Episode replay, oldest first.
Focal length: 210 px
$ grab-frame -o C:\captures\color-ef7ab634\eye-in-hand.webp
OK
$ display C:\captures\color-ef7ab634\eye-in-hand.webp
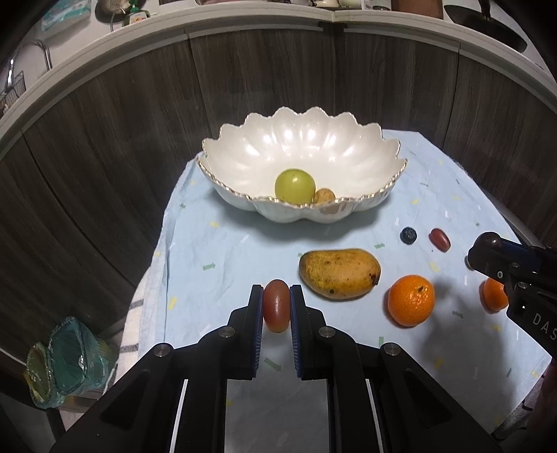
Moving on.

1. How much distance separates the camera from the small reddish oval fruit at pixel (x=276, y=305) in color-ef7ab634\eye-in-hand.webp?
Relative to the camera, the small reddish oval fruit at pixel (x=276, y=305) in color-ef7ab634\eye-in-hand.webp sits at a depth of 108 mm.
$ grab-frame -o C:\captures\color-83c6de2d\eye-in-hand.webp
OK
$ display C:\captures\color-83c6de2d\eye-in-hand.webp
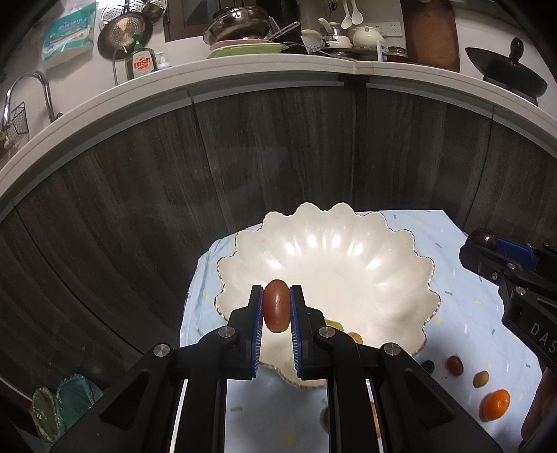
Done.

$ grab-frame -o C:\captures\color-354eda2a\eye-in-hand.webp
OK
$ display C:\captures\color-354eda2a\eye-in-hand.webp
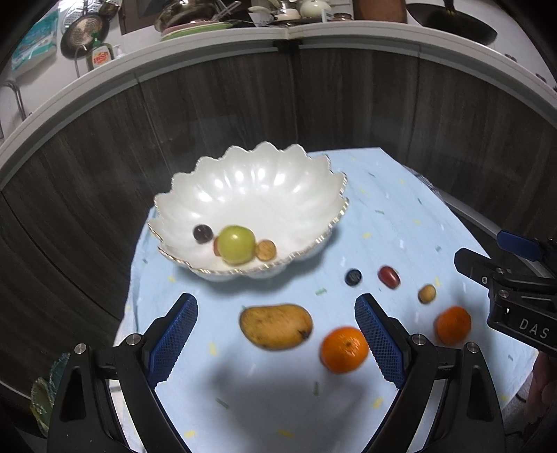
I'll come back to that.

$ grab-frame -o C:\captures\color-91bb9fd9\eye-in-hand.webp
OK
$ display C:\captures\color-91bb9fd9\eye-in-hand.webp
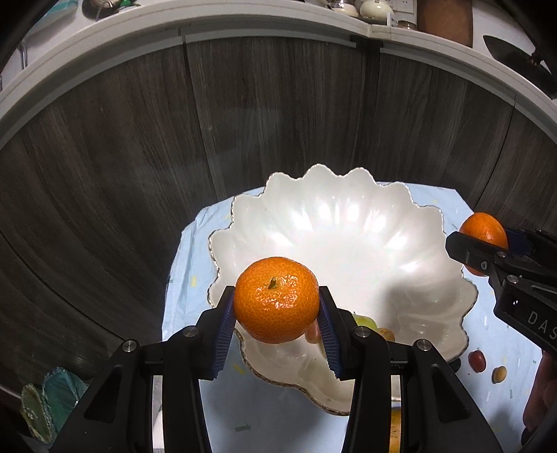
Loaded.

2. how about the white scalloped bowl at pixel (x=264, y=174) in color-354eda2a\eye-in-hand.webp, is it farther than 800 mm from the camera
no
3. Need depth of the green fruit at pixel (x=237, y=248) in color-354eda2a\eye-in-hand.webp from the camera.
The camera sees the green fruit at pixel (x=237, y=248) in color-354eda2a\eye-in-hand.webp at a depth of 248 mm.
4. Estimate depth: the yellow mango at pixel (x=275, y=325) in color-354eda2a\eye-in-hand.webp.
The camera is separated from the yellow mango at pixel (x=275, y=325) in color-354eda2a\eye-in-hand.webp by 189 mm.
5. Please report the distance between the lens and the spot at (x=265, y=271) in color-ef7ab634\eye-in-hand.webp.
The camera is separated from the spot at (x=265, y=271) in color-ef7ab634\eye-in-hand.webp by 215 mm.
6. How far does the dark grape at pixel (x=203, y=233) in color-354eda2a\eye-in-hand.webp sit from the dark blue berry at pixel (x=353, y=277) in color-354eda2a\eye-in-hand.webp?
The direct distance between the dark blue berry at pixel (x=353, y=277) in color-354eda2a\eye-in-hand.webp and the dark grape at pixel (x=203, y=233) in color-354eda2a\eye-in-hand.webp works out to 209 mm.
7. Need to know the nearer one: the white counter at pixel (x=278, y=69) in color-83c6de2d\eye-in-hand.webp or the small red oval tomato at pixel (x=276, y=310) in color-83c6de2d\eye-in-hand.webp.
Comparing how far the white counter at pixel (x=278, y=69) in color-83c6de2d\eye-in-hand.webp and the small red oval tomato at pixel (x=276, y=310) in color-83c6de2d\eye-in-hand.webp are from the camera, the nearer is the small red oval tomato.
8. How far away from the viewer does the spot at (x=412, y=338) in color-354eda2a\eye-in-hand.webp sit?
From where the picture was taken, the spot at (x=412, y=338) in color-354eda2a\eye-in-hand.webp is about 67 mm away.
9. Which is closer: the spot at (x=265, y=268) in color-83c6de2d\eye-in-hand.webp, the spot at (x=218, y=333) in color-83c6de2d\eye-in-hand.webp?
When the spot at (x=265, y=268) in color-83c6de2d\eye-in-hand.webp and the spot at (x=218, y=333) in color-83c6de2d\eye-in-hand.webp are compared by distance to the camera, the closer is the spot at (x=218, y=333) in color-83c6de2d\eye-in-hand.webp.
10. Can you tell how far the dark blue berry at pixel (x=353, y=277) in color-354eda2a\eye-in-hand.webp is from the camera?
The dark blue berry at pixel (x=353, y=277) in color-354eda2a\eye-in-hand.webp sits 239 mm from the camera.
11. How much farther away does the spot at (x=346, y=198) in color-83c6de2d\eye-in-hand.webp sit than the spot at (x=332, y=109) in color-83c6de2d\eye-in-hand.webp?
Relative to the spot at (x=332, y=109) in color-83c6de2d\eye-in-hand.webp, the spot at (x=346, y=198) in color-83c6de2d\eye-in-hand.webp is further back by 219 mm.
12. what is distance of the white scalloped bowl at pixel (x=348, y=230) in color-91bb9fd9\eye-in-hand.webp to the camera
The camera sees the white scalloped bowl at pixel (x=348, y=230) in color-91bb9fd9\eye-in-hand.webp at a depth of 280 mm.
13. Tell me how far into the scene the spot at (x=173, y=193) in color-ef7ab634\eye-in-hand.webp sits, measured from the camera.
The distance between the lens and the spot at (x=173, y=193) in color-ef7ab634\eye-in-hand.webp is 317 mm.
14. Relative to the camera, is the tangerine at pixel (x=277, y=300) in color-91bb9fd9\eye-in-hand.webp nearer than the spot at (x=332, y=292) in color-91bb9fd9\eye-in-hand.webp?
yes
